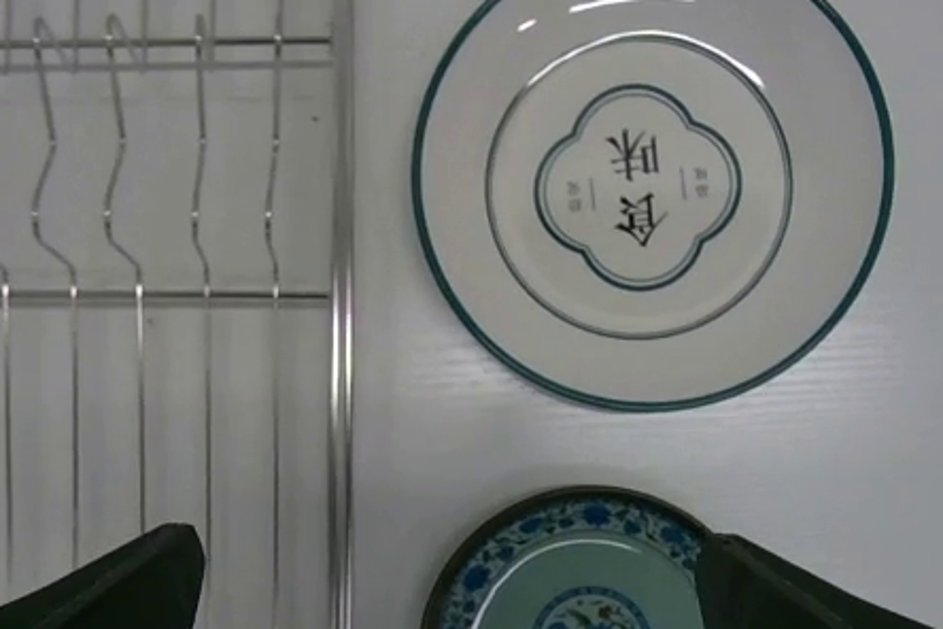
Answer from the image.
Prompt: To put the plate near (x=657, y=156) at the image centre by sliding the object itself, should it move left or right?
Response: left

Prompt: Would a gripper starting at the right edge of the image have less or more risk of hitting the rack near (x=56, y=128) than one at the left edge?
Response: less

